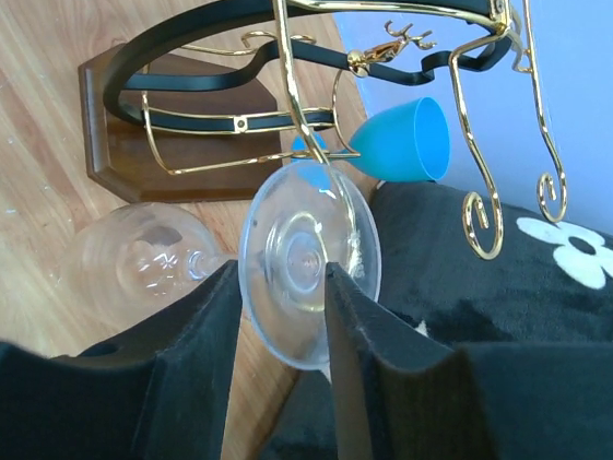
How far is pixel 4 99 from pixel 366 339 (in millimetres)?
334

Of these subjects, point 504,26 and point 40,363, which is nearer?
point 40,363

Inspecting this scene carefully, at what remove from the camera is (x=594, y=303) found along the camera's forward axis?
395mm

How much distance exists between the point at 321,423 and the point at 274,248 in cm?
28.6

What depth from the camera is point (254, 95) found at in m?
0.456

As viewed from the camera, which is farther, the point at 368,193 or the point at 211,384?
the point at 368,193

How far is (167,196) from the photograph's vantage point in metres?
0.376

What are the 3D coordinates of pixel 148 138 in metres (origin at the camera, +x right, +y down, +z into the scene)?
(-0.136, -0.079, 0.360)

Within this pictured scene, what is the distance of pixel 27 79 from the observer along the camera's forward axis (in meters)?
0.308

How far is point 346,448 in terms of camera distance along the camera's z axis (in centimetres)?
8.9

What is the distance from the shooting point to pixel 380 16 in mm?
565

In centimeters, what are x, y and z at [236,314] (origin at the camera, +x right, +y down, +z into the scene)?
(-2.2, 2.7, 13.6)

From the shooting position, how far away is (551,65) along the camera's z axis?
486 millimetres

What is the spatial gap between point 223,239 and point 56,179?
0.542 ft

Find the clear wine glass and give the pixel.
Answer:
[302, 236]

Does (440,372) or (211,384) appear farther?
(211,384)

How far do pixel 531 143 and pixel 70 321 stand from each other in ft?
1.813

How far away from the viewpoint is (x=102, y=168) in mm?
339
